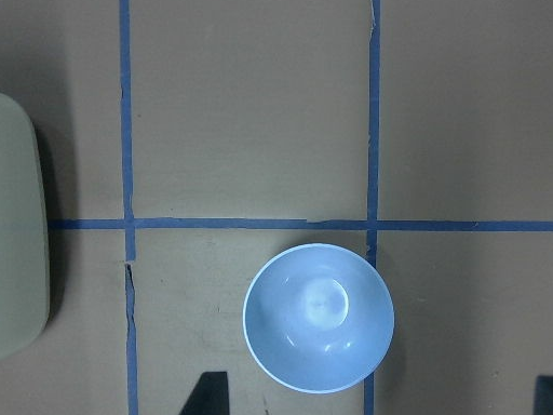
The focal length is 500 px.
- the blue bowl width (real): 14.0 cm
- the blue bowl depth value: 50.4 cm
